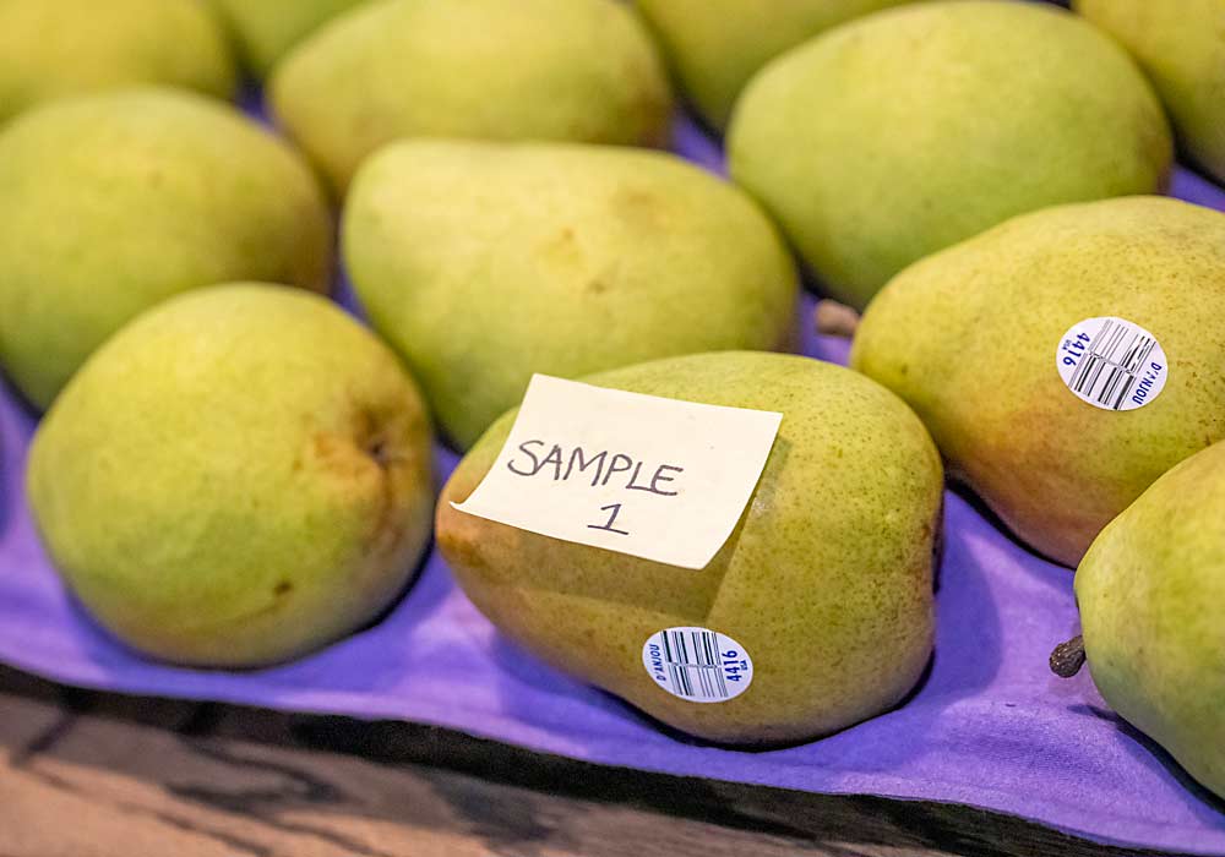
Could you estimate how far the white oval sticker located at column 1111, row 363 is from the camera? Roughly is fine. -> around 32 cm
The white oval sticker located at column 1111, row 363 from the ripe pear located at column 763, row 579, distance? Roughly is fine. -> around 8 cm
Determine the distance from point column 891, row 228 to point column 1065, row 274. Roughly is fine. -> around 6 cm
